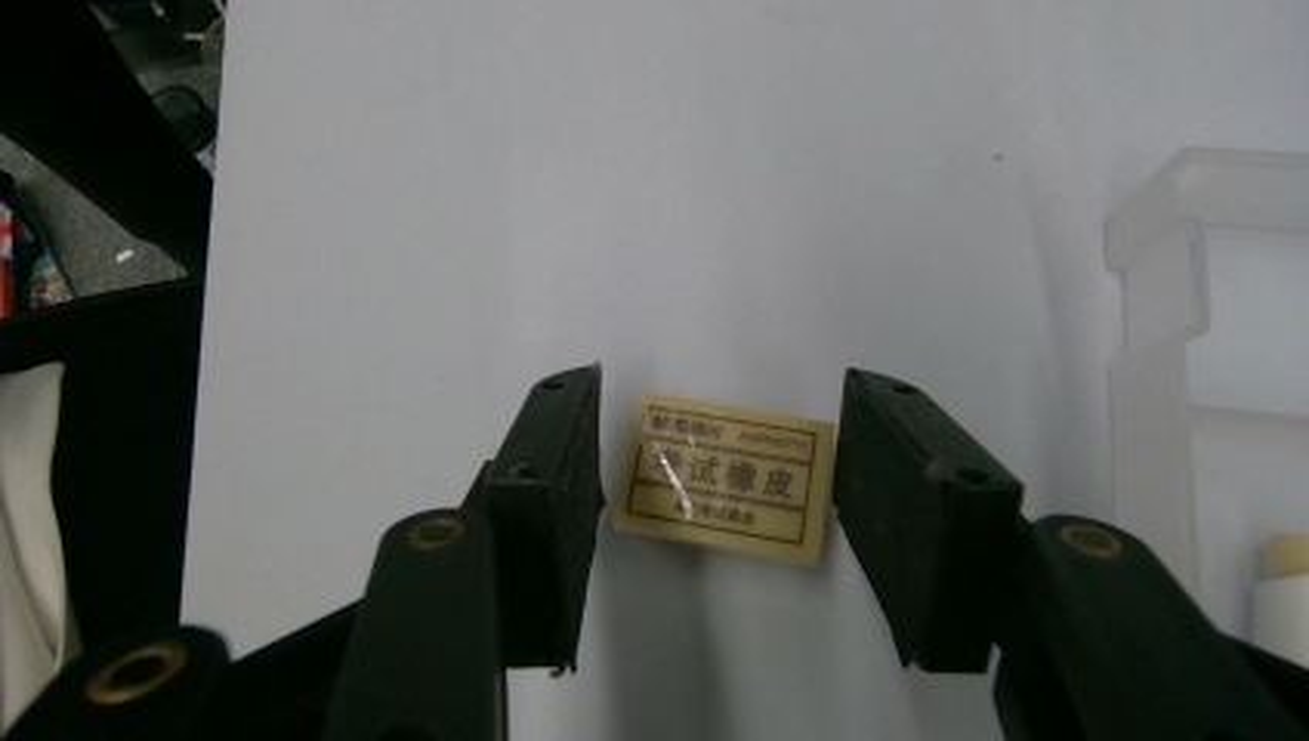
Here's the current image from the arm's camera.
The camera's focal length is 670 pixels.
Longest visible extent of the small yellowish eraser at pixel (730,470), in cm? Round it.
3 cm
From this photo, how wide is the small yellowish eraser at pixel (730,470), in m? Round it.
0.02 m
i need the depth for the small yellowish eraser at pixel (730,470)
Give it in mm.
106 mm
